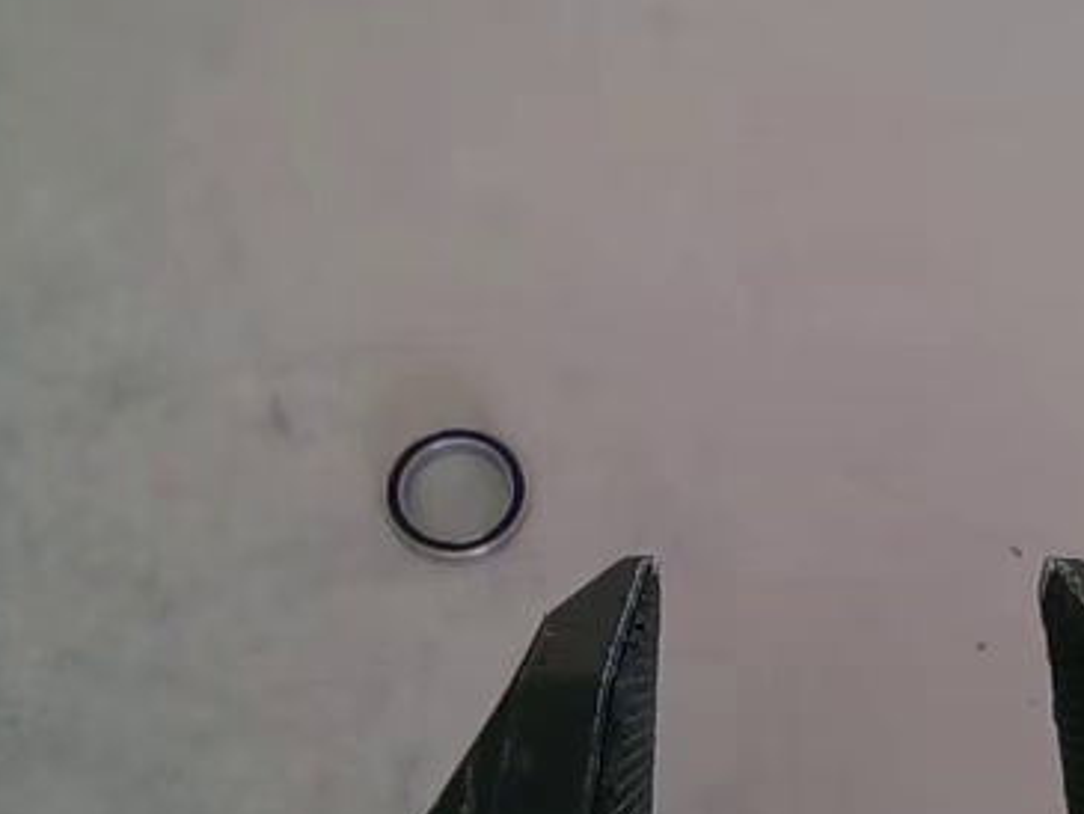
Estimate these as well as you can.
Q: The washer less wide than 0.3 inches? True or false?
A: False.
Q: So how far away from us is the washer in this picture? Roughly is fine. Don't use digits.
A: Seven inches.
